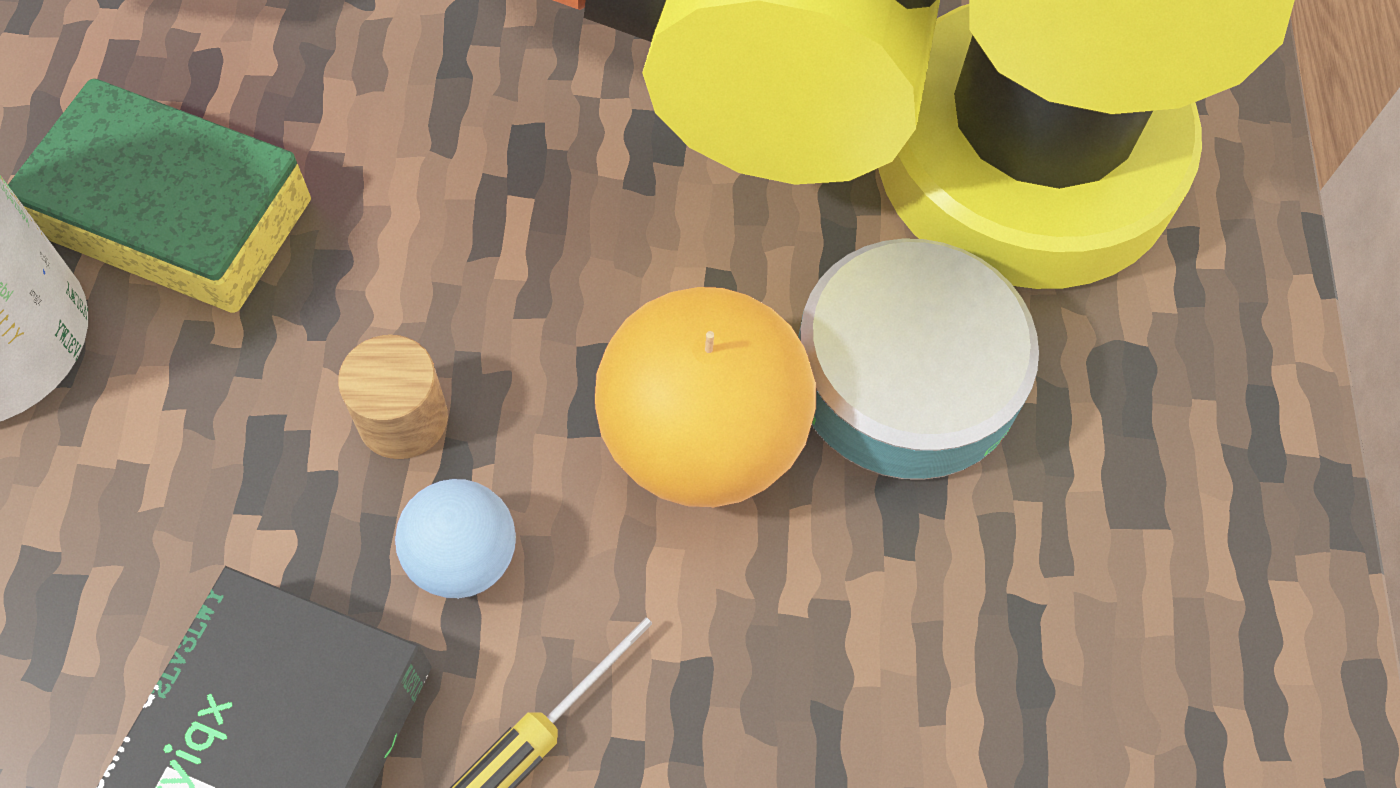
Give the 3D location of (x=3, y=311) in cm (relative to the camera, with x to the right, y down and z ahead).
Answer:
(-23.0, -2.7, 45.4)

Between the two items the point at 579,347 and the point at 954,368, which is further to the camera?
the point at 579,347

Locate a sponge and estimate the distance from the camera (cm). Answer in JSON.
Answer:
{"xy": [162, 194], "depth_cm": 50.6}

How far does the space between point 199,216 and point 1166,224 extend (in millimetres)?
365

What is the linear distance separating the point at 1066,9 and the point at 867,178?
0.152 m

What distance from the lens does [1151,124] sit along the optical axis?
0.529m

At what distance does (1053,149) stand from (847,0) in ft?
0.368

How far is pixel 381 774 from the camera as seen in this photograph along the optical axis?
0.448 metres

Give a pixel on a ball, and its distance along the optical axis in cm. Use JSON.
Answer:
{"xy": [455, 538], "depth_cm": 44.4}

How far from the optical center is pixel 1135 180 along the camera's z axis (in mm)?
517

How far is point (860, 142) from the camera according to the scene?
0.472 metres

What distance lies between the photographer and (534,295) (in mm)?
528

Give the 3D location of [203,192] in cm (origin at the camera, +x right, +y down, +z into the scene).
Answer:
(-18.3, -7.4, 50.7)

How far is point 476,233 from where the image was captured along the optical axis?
53.9 cm

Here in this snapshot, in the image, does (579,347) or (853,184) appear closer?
(579,347)

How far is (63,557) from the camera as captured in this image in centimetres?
47.7

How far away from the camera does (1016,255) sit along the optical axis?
20.20 inches

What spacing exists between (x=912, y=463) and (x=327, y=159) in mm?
263
